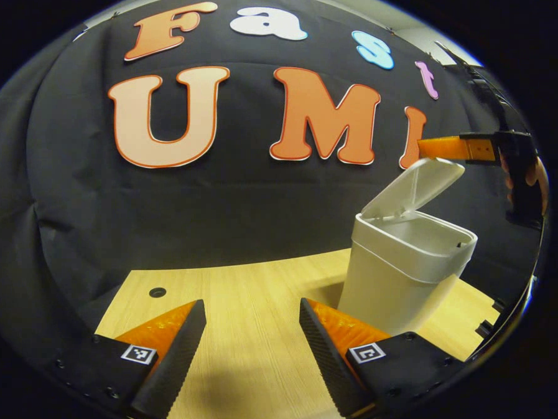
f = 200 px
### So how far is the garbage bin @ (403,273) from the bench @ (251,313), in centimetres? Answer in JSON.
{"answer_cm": 37.8}

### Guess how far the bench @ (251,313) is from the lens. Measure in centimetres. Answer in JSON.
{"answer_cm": 43.6}

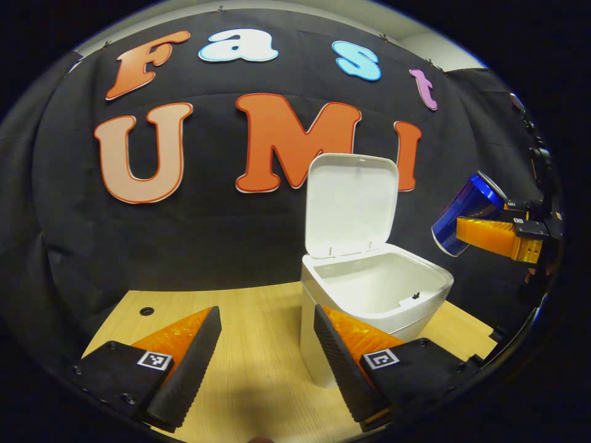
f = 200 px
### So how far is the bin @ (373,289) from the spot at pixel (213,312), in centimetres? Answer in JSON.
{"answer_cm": 38.4}

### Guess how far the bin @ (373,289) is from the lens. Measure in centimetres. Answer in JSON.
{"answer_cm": 40.4}

